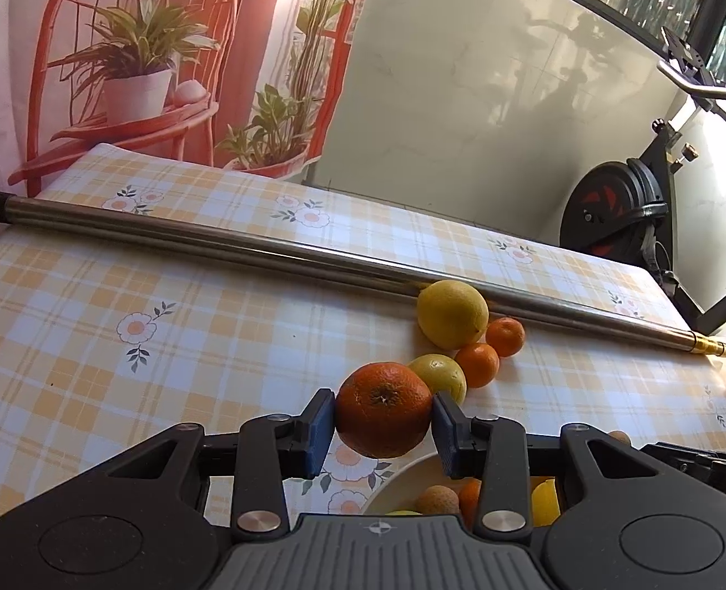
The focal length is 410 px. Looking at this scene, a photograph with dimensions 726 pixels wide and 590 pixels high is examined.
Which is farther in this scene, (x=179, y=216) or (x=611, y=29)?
(x=611, y=29)

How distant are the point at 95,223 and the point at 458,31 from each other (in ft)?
4.163

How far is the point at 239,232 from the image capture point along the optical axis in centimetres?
34.8

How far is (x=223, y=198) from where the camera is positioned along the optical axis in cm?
43.5

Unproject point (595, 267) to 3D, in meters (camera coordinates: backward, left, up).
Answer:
(-0.563, -0.354, 0.044)

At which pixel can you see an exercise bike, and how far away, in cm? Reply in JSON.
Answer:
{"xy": [628, 215], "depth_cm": 107.6}

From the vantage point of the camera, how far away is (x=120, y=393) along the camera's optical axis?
0.772 ft

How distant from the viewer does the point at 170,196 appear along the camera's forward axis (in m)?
0.411

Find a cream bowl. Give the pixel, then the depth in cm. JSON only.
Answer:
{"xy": [406, 473], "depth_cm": 22.2}

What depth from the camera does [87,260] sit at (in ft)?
1.012

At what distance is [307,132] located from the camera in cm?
110.4

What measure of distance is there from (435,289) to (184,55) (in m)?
0.627

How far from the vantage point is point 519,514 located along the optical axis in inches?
2.38

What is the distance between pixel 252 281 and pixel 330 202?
17.8 centimetres

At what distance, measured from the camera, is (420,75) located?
4.042 ft

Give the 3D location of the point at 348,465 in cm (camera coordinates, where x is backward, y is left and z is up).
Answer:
(-24.7, 1.0, -10.7)

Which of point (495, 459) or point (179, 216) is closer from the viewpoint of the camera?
point (495, 459)

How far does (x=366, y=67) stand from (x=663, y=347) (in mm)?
1175

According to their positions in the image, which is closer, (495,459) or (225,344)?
(495,459)
